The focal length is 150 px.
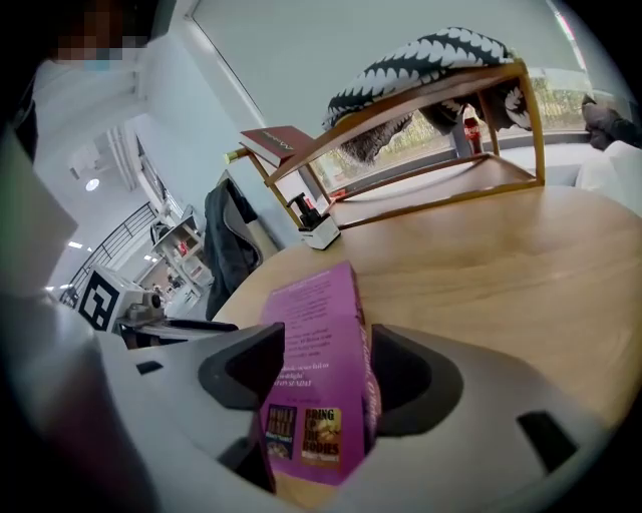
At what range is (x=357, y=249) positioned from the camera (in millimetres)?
288

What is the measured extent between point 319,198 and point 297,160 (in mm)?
670

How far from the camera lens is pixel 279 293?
25.7 cm

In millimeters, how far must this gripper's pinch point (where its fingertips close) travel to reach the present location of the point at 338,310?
67

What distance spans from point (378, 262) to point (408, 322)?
0.111m

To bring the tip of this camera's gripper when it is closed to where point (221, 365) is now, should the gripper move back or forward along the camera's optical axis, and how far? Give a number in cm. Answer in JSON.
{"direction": "back", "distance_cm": 6.5}

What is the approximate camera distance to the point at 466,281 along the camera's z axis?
129mm

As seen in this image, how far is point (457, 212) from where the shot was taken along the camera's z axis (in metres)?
0.214

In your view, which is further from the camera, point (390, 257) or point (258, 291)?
point (258, 291)

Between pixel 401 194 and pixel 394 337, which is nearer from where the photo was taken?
pixel 394 337

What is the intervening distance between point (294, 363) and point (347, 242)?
0.816ft

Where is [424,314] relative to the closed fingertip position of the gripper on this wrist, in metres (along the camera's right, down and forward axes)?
(0.107, 0.011, 0.026)

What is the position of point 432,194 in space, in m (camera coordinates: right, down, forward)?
(0.267, -0.141, 0.323)

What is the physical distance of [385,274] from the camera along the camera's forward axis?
204mm

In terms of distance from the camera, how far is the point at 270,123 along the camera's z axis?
2.422ft

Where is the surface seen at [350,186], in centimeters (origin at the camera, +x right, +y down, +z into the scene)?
(15.8, -41.9, 93.8)

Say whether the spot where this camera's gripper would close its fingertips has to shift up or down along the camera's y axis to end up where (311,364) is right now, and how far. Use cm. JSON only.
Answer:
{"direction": "down", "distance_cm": 5.8}

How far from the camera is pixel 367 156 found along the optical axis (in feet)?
1.627

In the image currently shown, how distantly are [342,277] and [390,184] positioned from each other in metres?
0.497

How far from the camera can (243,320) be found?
0.978 ft

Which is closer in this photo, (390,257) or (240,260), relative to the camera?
(390,257)

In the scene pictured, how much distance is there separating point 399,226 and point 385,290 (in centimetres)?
15.0

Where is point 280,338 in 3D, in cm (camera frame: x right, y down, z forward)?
(-2.9, 5.5, 8.6)

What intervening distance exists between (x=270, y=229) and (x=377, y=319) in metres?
1.109

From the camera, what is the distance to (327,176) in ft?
3.465

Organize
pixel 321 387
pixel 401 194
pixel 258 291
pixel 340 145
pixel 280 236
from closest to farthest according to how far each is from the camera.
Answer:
pixel 321 387 → pixel 258 291 → pixel 401 194 → pixel 340 145 → pixel 280 236

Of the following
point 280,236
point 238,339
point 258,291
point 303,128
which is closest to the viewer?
point 238,339
